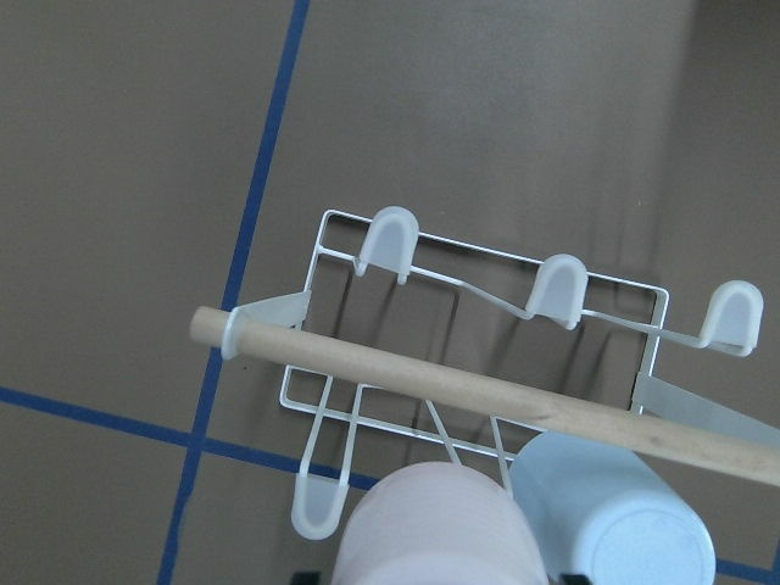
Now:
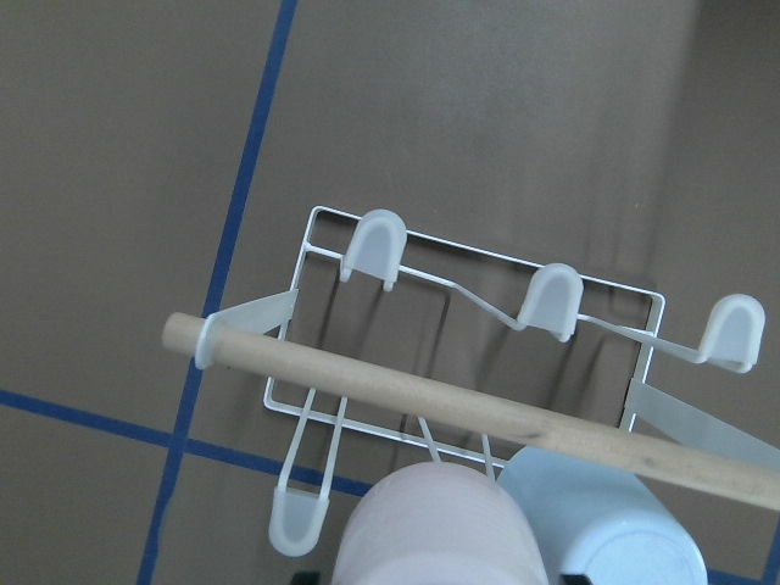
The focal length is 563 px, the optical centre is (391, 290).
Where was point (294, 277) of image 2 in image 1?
[307, 278]
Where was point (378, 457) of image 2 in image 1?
[392, 453]
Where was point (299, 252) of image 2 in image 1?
[312, 255]
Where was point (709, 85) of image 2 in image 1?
[707, 86]
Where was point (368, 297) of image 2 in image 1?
[380, 297]
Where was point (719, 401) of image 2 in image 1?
[725, 393]
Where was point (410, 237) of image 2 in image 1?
[420, 237]
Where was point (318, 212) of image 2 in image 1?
[330, 216]
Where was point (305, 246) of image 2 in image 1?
[317, 249]
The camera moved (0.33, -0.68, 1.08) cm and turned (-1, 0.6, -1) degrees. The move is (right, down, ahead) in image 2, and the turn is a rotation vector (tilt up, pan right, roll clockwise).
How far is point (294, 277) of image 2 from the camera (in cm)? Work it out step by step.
Match in image 1: (307, 278)
Lens distortion: small
With the camera's turn undone = (307, 278) rotated by (1, -0.6, 1) degrees = (301, 267)
Disparity in y = 267 - 277 = -10 px
Pixels from centre = 267 - 290 = -23 px
Depth = (focal length · move down - pixels from centre · move ahead) / disparity = (563 · (-0.68) - (-23) · 1.08) / (-10) = (-382.84 - (-24.84)) / (-10) = -358 / (-10) = 35.8 cm
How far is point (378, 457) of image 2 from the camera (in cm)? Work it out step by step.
Match in image 1: (392, 453)
Lens distortion: small
With the camera's turn undone = (392, 453) rotated by (1, -0.6, 1) degrees = (383, 442)
Disparity in y = 442 - 457 = -15 px
Pixels from centre = 442 - 290 = 152 px
Depth = (focal length · move down - pixels from centre · move ahead) / disparity = (563 · (-0.68) - 152 · 1.08) / (-15) = (-382.84 - 164.16) / (-15) = -547 / (-15) = 36.5 cm
